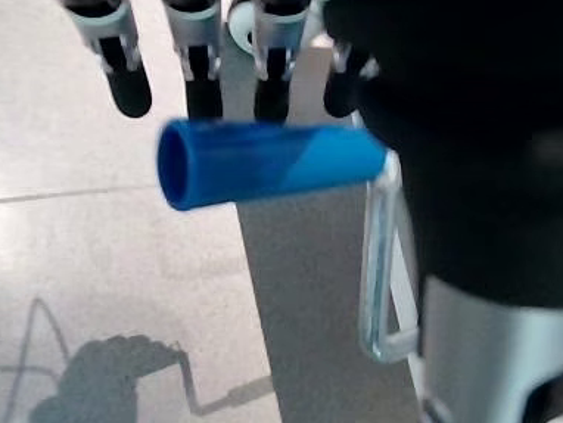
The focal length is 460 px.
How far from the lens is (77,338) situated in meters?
0.500

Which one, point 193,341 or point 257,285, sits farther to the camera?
point 257,285

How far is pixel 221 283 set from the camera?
1.972 ft

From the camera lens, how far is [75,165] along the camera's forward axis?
0.568 m

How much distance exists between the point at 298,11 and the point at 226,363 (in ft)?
1.636

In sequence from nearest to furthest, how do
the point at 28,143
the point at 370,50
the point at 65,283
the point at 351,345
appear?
1. the point at 370,50
2. the point at 65,283
3. the point at 28,143
4. the point at 351,345

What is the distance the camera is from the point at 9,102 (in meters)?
0.555

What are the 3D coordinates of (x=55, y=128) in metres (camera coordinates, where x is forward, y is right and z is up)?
(0.571, -0.275, 0.098)

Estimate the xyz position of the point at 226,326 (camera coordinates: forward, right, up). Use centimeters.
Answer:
(58.4, -7.2, -15.0)

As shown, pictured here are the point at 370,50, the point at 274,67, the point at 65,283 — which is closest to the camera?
the point at 370,50

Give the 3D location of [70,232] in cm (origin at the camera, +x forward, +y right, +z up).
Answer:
(53.7, -25.0, -2.4)

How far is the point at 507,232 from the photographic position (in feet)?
0.203

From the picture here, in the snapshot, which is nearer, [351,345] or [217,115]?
[217,115]

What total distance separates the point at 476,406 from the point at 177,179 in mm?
107

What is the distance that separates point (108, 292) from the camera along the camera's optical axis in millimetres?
533

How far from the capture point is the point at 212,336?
0.571 meters

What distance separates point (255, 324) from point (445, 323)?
55.1 cm

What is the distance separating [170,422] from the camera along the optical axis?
51.2cm

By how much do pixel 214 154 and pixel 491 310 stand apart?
100 mm

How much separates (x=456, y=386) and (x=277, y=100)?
5.57 inches

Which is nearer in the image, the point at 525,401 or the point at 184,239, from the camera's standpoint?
the point at 525,401

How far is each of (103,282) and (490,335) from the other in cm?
53.0

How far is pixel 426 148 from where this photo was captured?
0.065 m
